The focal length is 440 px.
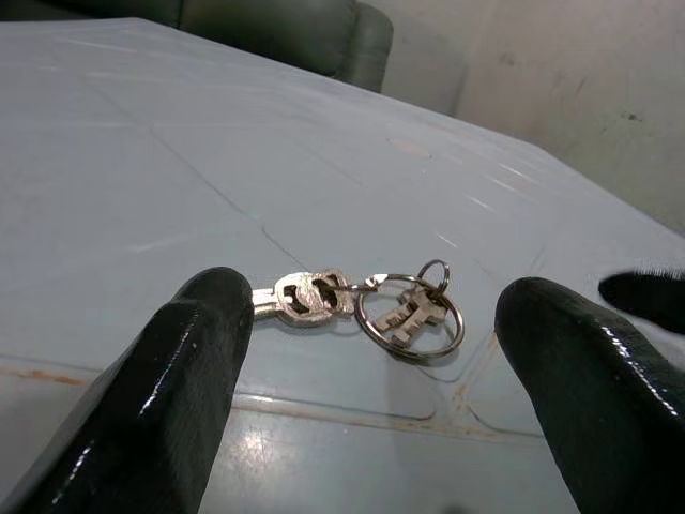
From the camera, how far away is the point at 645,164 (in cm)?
89.7

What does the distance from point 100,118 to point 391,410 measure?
9.17 inches

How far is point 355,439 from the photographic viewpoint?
112mm

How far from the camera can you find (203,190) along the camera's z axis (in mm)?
209

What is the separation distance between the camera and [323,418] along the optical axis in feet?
0.374

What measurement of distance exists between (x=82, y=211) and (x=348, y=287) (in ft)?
0.331

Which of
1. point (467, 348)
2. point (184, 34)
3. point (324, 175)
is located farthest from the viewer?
point (184, 34)

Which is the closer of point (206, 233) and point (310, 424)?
point (310, 424)

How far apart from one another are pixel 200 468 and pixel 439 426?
2.76 inches

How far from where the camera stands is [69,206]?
0.526 ft

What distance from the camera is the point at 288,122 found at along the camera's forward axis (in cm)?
38.8

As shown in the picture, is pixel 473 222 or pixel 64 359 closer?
pixel 64 359

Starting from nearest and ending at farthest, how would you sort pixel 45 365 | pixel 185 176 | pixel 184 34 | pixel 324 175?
1. pixel 45 365
2. pixel 185 176
3. pixel 324 175
4. pixel 184 34

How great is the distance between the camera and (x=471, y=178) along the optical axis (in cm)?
42.4

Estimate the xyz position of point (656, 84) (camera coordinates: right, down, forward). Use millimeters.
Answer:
(648, -366, 914)

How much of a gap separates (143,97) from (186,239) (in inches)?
7.92

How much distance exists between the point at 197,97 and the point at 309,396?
31.8cm

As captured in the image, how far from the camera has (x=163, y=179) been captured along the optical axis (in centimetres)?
20.6

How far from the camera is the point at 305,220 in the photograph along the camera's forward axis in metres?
0.217

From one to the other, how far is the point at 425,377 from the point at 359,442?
0.038 metres

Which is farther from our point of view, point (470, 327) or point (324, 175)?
point (324, 175)

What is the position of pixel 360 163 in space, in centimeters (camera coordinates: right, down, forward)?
(1.1, -7.5, 34.3)

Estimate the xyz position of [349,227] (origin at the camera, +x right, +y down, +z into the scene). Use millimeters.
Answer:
(2, -16, 226)
